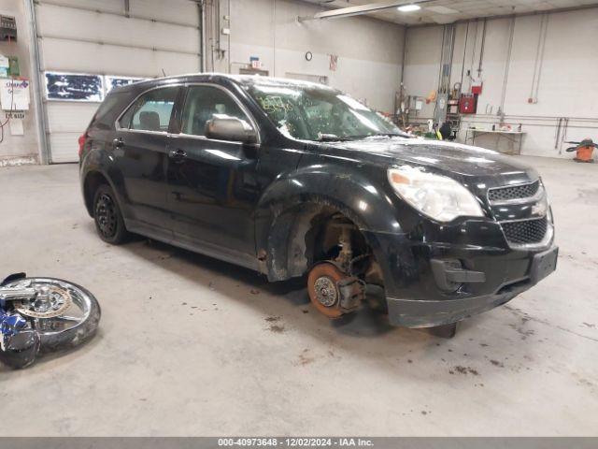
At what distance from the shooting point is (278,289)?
3.12 meters

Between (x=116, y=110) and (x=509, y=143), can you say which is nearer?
(x=116, y=110)

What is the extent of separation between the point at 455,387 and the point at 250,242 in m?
1.39

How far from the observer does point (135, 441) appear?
1.68 meters

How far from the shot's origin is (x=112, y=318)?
267cm

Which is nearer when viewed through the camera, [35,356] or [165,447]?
[165,447]

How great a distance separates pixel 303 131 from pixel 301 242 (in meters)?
0.68

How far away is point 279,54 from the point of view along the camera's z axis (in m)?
12.3

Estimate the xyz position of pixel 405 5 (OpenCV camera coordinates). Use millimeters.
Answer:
(2518, -5158, 10500)

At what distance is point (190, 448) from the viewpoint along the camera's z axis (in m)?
1.65

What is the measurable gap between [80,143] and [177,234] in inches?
64.2

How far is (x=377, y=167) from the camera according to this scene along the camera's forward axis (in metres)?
2.19

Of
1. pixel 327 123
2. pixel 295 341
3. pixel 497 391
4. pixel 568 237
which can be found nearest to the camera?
pixel 497 391

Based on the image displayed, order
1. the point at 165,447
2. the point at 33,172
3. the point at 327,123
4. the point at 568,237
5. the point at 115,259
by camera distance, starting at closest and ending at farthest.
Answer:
the point at 165,447 < the point at 327,123 < the point at 115,259 < the point at 568,237 < the point at 33,172

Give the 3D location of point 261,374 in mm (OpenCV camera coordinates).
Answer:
(-181, 716, 2131)

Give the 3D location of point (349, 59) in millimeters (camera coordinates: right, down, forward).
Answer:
(1612, -5222, 14125)

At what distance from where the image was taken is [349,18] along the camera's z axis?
13.8 m

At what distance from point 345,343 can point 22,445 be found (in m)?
1.51

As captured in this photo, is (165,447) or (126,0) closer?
(165,447)

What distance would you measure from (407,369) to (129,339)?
149 cm

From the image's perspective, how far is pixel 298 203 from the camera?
2.44 metres

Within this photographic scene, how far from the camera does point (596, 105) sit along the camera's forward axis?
11945mm

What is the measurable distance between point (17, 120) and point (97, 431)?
875 cm
